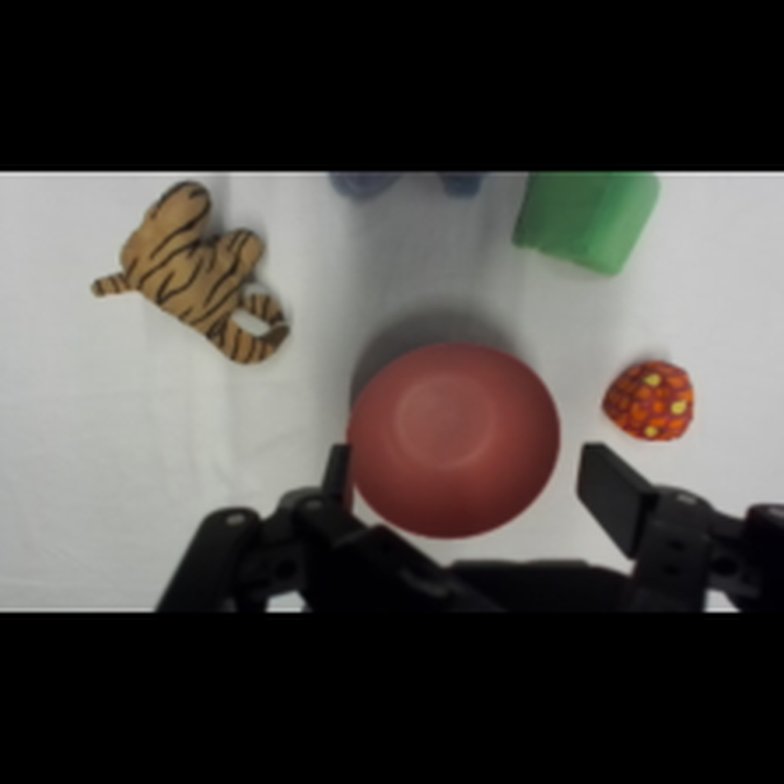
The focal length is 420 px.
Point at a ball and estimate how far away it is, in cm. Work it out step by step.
Pixel: (649, 400)
Endpoints: (647, 362), (647, 439)
Apparent size = 439 - 362 = 77 px
True size ~ 6.6 cm
Distance = focal length * true size / apparent size = 420 * 6.6 / 77 = 36.0 cm
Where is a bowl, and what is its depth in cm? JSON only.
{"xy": [453, 439], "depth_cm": 40.5}
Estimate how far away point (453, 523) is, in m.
0.383
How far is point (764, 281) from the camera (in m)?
0.371
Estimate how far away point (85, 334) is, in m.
0.376
